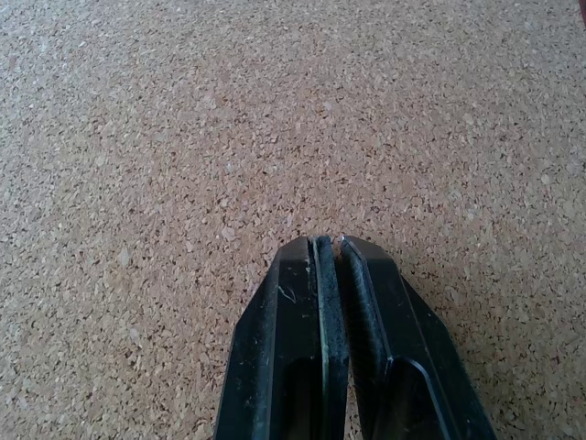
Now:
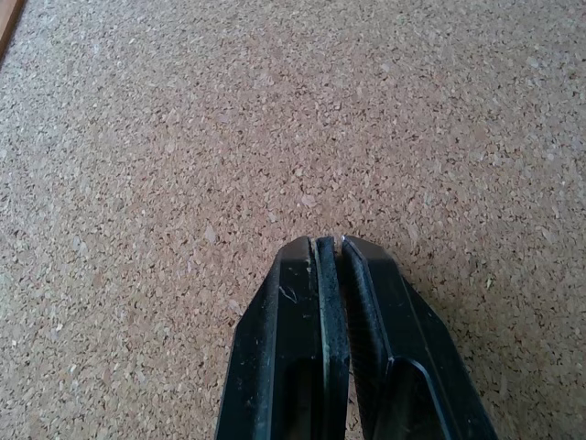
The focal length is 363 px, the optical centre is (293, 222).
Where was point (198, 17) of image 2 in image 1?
[153, 29]
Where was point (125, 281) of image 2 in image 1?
[30, 298]
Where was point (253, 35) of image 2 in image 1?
[205, 54]
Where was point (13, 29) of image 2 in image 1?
out of view
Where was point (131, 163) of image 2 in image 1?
[58, 173]
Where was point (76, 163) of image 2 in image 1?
[1, 165]
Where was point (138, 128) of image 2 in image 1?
[72, 137]
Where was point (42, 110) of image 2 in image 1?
out of view
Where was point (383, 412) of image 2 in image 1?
on the gripper
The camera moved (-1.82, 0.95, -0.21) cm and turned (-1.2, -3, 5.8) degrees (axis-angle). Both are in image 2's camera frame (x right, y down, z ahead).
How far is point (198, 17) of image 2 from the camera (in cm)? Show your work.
In image 1: (153, 29)
Lens distortion: small
Without the rotation = (153, 29) rotated by (1.2, 3, -5.8) degrees = (154, 37)
Disparity in x = 154 - 198 = -44 px
Pixels from centre = 154 - 293 = -139 px
Depth = (focal length * move right - pixels from centre * move ahead) / disparity = (363 * (-1.82) - (-139) * (-0.21)) / (-44) = (-660.66 - 29.19) / (-44) = -689.85 / (-44) = 15.7 cm
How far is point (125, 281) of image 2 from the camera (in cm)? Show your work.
In image 1: (30, 298)
Lens distortion: small
Without the rotation = (30, 298) rotated by (1.2, 3, -5.8) degrees = (67, 312)
Disparity in x = 67 - 125 = -58 px
Pixels from centre = 67 - 293 = -226 px
Depth = (focal length * move right - pixels from centre * move ahead) / disparity = (363 * (-1.82) - (-226) * (-0.21)) / (-58) = (-660.66 - 47.46) / (-58) = -708.12 / (-58) = 12.2 cm
